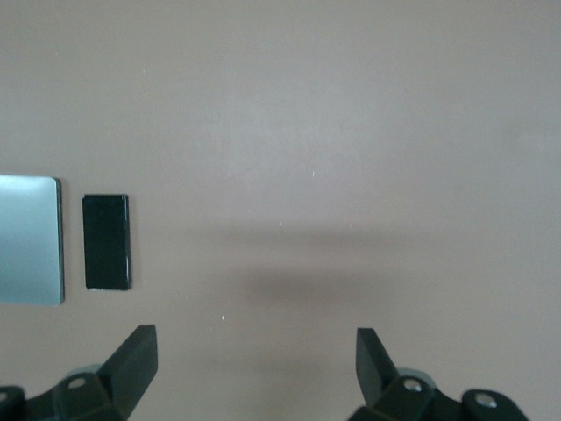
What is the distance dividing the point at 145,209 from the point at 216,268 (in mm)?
149

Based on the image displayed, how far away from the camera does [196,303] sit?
21.99 inches

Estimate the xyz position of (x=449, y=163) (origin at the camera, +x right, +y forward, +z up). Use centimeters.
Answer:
(25.8, 52.4, 7.5)

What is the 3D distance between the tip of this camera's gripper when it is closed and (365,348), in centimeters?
5.5

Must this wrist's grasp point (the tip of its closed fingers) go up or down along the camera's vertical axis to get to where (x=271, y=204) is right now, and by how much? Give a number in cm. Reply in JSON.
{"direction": "up", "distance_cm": 7.1}

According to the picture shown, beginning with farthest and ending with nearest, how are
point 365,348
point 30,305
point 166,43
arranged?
point 30,305, point 166,43, point 365,348

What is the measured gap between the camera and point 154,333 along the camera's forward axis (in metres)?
0.153

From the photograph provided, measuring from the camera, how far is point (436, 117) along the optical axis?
0.517m

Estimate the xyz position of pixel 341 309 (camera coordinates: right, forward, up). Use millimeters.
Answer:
(96, 552, -159)

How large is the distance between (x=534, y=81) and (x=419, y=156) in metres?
0.202

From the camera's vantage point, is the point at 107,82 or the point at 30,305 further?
the point at 30,305

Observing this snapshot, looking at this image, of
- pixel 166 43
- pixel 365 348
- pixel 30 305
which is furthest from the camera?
pixel 30 305

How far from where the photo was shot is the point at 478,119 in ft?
1.692

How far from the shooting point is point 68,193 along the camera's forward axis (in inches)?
21.49

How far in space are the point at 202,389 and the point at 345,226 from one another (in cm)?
36.8

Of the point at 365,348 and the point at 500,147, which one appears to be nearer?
the point at 365,348

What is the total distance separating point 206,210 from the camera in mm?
542

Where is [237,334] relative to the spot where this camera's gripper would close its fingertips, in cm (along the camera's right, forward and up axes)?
(-6.3, 39.8, -14.4)

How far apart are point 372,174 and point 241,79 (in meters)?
0.250

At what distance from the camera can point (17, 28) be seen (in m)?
0.519

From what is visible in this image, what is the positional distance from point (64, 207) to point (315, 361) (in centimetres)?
48.4

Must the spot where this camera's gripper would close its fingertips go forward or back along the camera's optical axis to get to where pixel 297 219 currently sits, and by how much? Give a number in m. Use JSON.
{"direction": "forward", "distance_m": 0.376}

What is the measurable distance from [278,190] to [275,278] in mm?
142

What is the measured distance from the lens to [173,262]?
553mm

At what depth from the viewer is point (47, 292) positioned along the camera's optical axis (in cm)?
55.8

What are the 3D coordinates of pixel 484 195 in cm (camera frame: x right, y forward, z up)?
(31.6, 52.8, 2.6)
